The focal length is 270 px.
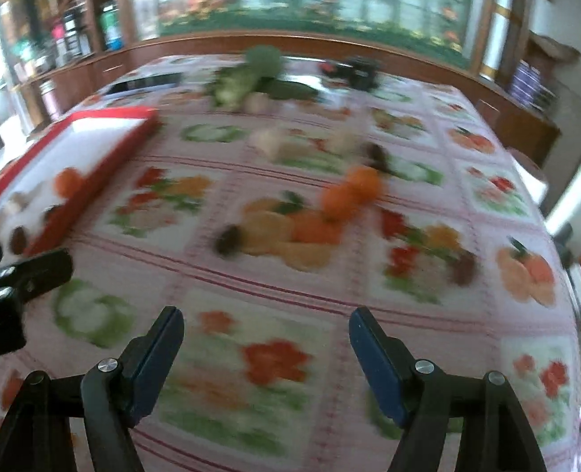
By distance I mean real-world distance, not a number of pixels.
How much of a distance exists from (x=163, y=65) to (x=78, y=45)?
4.486 feet

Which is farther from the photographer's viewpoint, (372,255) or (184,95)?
(184,95)

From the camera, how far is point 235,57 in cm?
55.0

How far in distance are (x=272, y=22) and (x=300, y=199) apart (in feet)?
4.014

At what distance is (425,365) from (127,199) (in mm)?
269

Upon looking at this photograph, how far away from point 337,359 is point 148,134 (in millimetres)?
330

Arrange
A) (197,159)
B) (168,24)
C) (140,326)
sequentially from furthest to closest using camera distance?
(168,24)
(197,159)
(140,326)

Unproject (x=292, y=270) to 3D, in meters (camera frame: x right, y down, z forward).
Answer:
(0.002, 0.025, 0.197)

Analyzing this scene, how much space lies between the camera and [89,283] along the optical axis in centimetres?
17.1

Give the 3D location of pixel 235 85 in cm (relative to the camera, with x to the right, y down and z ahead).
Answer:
(-7.4, -21.5, 34.2)

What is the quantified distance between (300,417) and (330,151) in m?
0.262

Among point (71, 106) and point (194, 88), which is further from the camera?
point (71, 106)

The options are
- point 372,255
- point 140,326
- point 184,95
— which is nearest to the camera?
point 140,326

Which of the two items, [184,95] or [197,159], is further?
[184,95]

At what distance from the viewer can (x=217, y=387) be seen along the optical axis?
0.456ft

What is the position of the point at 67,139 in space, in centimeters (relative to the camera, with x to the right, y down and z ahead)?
(-35.3, -16.0, 31.0)

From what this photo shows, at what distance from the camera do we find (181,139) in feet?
0.990

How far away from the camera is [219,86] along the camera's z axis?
36.4 centimetres

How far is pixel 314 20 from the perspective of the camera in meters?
0.967

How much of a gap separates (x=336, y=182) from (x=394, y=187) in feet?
0.204

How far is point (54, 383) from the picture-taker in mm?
54

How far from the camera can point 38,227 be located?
0.196m

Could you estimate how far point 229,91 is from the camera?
337 mm
